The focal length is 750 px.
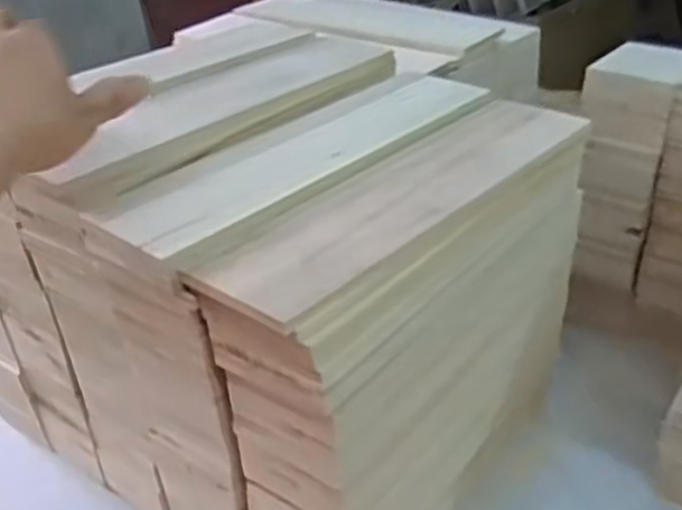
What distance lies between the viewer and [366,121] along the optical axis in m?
0.58

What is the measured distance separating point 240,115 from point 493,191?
0.22 m

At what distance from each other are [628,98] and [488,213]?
0.30 metres

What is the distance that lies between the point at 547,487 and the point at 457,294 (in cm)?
25.5

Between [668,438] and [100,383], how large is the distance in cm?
46.5

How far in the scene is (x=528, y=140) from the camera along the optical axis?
0.55 meters

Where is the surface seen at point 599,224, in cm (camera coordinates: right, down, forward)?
(27.5, -3.2, 78.9)

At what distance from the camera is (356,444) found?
0.44 metres

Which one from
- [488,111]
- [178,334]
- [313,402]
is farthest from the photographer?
[488,111]

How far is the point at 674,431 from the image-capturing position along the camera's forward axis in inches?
23.27

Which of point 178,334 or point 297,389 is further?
point 178,334

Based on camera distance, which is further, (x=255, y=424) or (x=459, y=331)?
(x=459, y=331)

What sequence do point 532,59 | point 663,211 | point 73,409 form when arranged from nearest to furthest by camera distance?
point 73,409, point 663,211, point 532,59

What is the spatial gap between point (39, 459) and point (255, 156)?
0.43 m

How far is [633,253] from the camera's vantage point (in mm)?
786

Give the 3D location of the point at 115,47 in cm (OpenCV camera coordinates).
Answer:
(-79.9, -73.1, 276.6)

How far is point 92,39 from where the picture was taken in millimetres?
2714

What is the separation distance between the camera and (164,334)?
48.0 cm

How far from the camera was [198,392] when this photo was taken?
19.32 inches

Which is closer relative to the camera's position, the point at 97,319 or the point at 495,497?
the point at 97,319

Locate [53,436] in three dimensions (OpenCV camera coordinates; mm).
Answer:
(-278, 177, 723)

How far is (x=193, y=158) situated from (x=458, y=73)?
36.1 centimetres

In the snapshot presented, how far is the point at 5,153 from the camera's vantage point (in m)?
0.38
